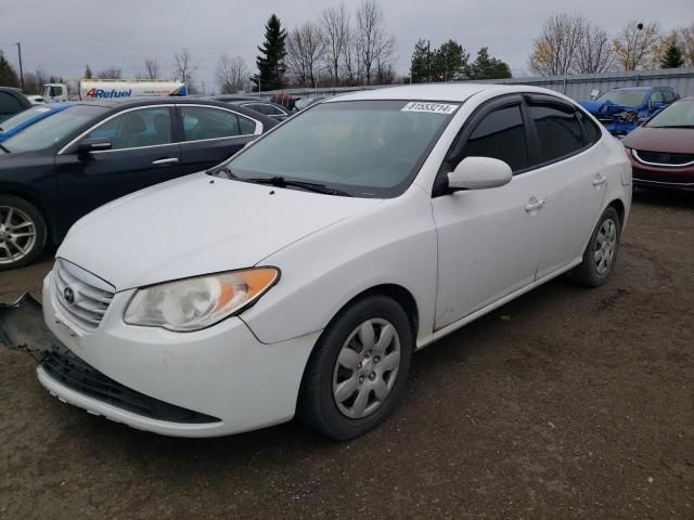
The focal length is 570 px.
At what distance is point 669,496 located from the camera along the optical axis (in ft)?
7.87

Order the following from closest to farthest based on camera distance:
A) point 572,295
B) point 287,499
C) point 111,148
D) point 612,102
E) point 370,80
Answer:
point 287,499 < point 572,295 < point 111,148 < point 612,102 < point 370,80

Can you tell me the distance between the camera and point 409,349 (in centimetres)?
293

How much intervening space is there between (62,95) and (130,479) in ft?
124

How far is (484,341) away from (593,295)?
1422 millimetres

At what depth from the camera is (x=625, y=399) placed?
3150 mm

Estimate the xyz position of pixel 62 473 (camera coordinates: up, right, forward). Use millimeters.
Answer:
(-930, -1236, 2494)

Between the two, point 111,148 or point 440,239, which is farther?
point 111,148

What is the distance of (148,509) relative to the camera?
229 centimetres

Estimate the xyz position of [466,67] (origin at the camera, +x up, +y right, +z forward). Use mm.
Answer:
(21962, 13672, 65562)

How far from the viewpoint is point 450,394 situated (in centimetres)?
318

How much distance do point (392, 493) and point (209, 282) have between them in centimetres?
116

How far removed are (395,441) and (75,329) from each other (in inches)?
60.6

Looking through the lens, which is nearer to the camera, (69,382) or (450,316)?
(69,382)

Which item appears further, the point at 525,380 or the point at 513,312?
the point at 513,312

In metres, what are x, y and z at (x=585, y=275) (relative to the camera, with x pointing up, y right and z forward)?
(-0.13, 1.94, 4.68)

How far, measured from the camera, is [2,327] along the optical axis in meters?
2.95

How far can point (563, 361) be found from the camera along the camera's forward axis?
3588mm

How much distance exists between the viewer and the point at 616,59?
53.3 meters

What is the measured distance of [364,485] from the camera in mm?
2451

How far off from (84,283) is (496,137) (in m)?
2.45

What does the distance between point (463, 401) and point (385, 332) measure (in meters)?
0.73

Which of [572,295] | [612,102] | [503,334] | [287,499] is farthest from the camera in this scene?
[612,102]
